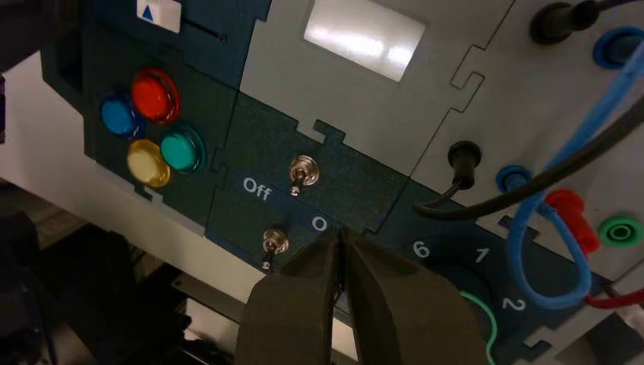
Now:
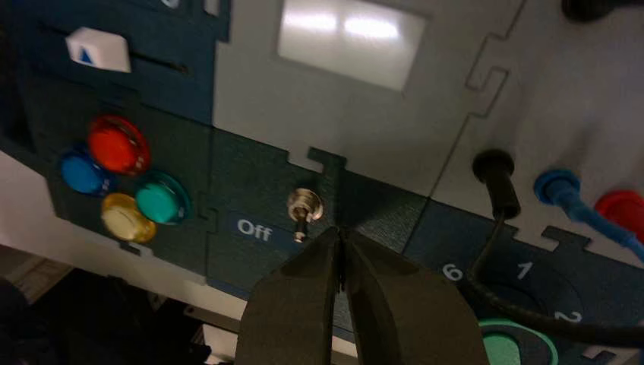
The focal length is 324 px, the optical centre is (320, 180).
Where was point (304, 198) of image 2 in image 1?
[305, 163]
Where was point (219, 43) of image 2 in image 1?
[258, 21]
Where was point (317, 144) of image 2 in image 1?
[323, 117]
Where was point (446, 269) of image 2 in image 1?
[416, 246]
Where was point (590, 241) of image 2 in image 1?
[538, 234]
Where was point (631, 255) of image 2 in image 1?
[567, 250]
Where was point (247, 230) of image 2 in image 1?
[250, 187]
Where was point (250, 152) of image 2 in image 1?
[266, 117]
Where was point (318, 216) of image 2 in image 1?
[314, 180]
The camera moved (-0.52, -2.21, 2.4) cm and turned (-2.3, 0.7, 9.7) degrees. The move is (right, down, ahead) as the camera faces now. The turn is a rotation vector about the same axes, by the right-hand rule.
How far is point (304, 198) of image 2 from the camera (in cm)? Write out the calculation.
Same point in image 1: (305, 163)
Lens distortion: small
Without the rotation = (305, 163) rotated by (2.3, -0.7, -9.7) degrees = (297, 153)
Parallax in y = 153 − 198 = -45 px
Pixels from centre = 153 − 180 = -27 px
Depth = (focal length × move down − pixels from centre × move ahead) ÷ parallax = (324 × (-2.21) − (-27) × 2.4) ÷ (-45) = (-716.04 − (-64.8)) ÷ (-45) = -651.24 ÷ (-45) = 14.5 cm
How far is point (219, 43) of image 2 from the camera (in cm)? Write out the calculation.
Same point in image 1: (258, 21)
Lens distortion: small
Without the rotation = (258, 21) rotated by (2.3, -0.7, -9.7) degrees = (225, 18)
Parallax in y = 18 − 43 = -25 px
Pixels from centre = 18 − 180 = -162 px
Depth = (focal length × move down − pixels from centre × move ahead) ÷ parallax = (324 × (-2.21) − (-162) × 2.4) ÷ (-25) = (-716.04 − (-388.8)) ÷ (-25) = -327.24 ÷ (-25) = 13.1 cm
